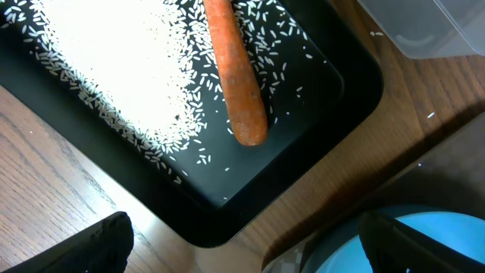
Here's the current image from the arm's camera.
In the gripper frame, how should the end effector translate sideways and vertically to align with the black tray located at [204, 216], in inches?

It's 1.4 inches left and 3.4 inches down in the gripper's frame.

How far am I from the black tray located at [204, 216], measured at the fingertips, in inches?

Something like 5.3 inches.

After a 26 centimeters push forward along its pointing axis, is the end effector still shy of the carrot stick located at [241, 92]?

nope

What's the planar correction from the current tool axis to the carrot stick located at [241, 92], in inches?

Move 0.1 inches left and 0.9 inches up.

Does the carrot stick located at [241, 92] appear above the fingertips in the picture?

Yep.

